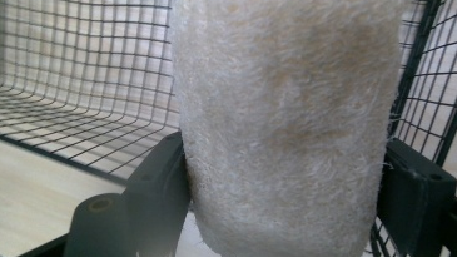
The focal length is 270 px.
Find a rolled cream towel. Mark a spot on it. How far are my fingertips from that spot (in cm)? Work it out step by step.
Where the fingertips would meet: at (274, 147), depth: about 11.2 cm
Rolled cream towel: at (281, 118), depth: about 6.1 cm
Forward = object depth - fingertip depth = 6.1 - 11.2 = -5.1 cm
Right of the fingertips: about -0.2 cm
Down from the fingertips: about -0.9 cm
Straight-line distance = sqrt(forward^2 + right^2 + down^2) = sqrt((-5.1)^2 + (-0.2)^2 + (-0.9)^2) = 5.2 cm
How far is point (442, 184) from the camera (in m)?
0.07
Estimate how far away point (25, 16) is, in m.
0.25
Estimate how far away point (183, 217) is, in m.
0.08
